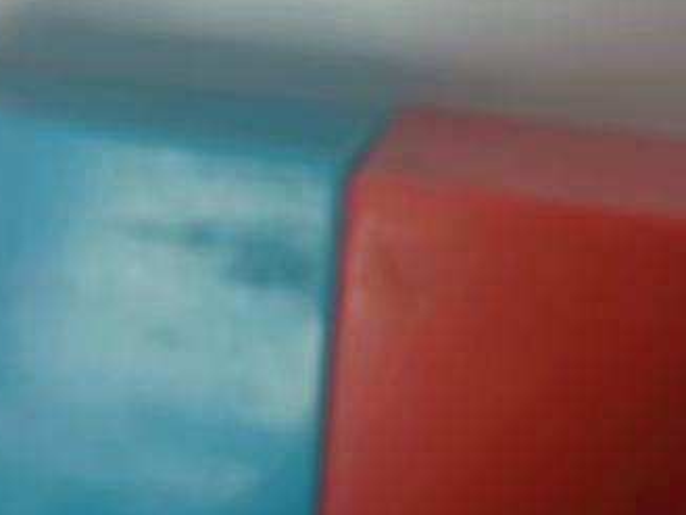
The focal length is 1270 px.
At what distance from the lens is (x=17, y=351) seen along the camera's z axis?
0.271ft

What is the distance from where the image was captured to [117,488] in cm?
8.4

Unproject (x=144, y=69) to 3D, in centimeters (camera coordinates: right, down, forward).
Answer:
(-1.9, -1.8, 13.0)

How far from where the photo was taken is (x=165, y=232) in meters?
0.080

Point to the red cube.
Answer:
(645, 476)

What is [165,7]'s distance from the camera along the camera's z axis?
0.129 m

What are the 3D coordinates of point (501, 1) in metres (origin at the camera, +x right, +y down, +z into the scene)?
(0.015, -0.025, 0.124)

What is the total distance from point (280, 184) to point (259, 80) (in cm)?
5.2

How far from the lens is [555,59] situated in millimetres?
124

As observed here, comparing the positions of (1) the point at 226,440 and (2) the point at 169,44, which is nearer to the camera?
(1) the point at 226,440

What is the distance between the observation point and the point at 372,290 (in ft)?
0.263

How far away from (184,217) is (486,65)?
0.176 feet

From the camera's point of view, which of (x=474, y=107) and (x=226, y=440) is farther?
(x=474, y=107)

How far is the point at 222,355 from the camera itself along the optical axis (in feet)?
0.268

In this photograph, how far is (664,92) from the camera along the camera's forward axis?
0.406ft
